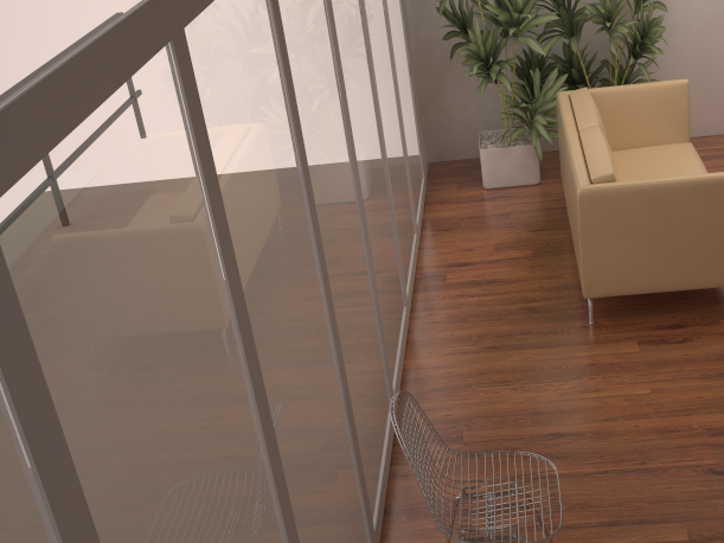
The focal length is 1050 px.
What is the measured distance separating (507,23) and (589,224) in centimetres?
263

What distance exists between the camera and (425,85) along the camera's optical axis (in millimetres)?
8117

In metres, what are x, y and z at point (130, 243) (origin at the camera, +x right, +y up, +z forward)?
(-0.42, 0.05, 1.92)

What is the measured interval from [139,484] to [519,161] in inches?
238

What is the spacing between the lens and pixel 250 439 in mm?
2566

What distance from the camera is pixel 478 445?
483 centimetres

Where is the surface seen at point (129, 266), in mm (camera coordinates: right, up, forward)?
(-414, 9, 1902)

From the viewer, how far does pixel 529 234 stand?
687 cm

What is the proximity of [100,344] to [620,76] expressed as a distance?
254 inches

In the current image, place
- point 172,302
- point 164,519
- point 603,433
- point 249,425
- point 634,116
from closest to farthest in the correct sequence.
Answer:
point 164,519 < point 172,302 < point 249,425 < point 603,433 < point 634,116

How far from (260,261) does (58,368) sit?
1253mm

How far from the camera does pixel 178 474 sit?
6.72ft

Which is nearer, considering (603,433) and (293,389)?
(293,389)

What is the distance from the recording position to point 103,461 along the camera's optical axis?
171 cm

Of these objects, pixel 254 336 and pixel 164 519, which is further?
pixel 254 336

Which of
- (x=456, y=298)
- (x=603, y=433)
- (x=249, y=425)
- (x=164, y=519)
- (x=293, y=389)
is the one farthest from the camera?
(x=456, y=298)

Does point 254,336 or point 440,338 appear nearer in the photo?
point 254,336

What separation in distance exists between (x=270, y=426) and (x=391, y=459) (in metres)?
2.18

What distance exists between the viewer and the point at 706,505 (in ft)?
13.8

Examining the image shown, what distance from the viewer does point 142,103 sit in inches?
80.6

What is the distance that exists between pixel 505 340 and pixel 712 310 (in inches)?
45.3

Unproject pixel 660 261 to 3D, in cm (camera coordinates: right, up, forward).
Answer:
(158, 5, 547)

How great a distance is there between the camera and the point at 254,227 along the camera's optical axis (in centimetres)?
279
